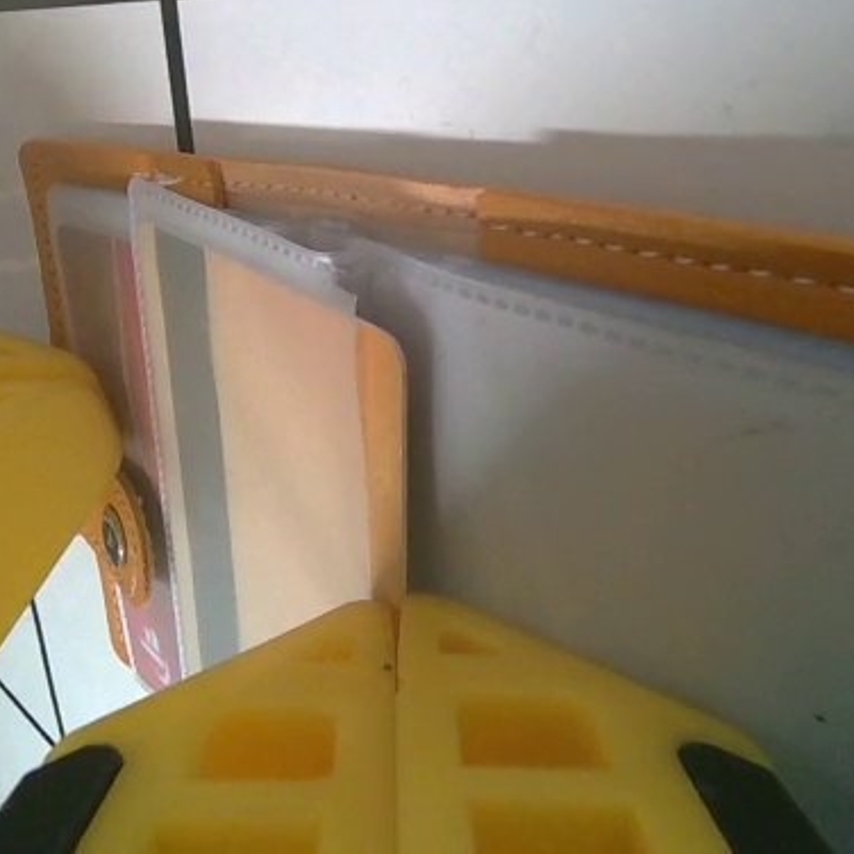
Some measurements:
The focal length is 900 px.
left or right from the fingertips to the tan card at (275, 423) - Left
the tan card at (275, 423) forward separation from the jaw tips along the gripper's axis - 2 centimeters
